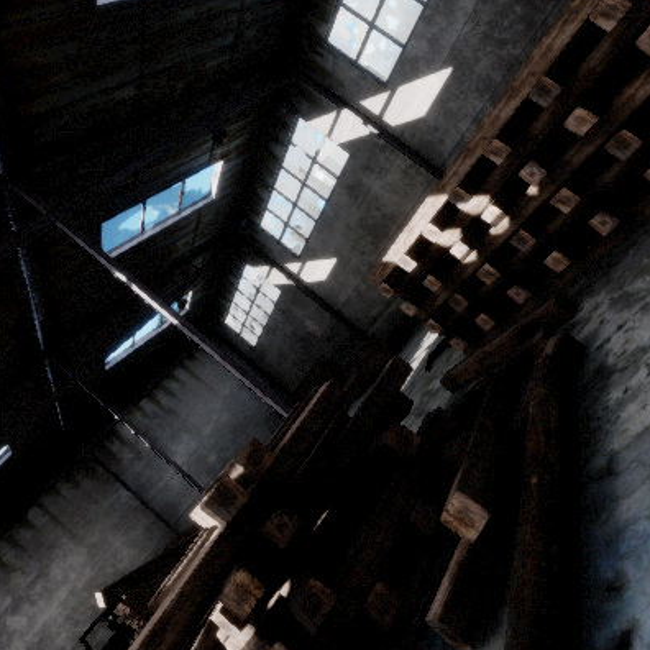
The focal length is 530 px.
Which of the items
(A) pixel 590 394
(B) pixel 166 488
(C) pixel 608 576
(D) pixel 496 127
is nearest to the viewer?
(C) pixel 608 576

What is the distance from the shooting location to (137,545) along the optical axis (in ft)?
72.5

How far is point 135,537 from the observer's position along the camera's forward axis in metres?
22.2

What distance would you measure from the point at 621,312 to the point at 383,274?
4.11 m

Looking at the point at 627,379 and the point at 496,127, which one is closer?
the point at 627,379

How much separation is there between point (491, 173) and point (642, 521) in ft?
14.4

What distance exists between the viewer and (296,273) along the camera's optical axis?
794 inches

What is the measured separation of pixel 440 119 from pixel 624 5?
8.81 metres

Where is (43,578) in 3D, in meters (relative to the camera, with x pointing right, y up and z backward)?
(-10.54, -9.25, -20.64)

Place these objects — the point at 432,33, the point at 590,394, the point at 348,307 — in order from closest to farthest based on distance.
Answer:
the point at 590,394 → the point at 432,33 → the point at 348,307

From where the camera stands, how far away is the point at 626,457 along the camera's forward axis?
11.0 feet

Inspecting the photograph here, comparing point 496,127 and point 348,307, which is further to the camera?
point 348,307

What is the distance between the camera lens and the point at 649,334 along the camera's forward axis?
4.04 metres

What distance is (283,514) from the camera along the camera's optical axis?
14.4ft

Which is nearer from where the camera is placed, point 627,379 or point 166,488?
point 627,379

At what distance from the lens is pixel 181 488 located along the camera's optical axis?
23.6 m

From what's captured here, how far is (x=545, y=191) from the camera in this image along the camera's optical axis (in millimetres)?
5971

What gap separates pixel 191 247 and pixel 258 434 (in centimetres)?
1057

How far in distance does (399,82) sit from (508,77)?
267 centimetres

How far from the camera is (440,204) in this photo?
683 centimetres

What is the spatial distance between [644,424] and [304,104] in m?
13.4

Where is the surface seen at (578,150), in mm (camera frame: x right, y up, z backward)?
(2681, 1884, -5458)

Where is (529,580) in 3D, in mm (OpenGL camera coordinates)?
(1002, -1231, -2814)
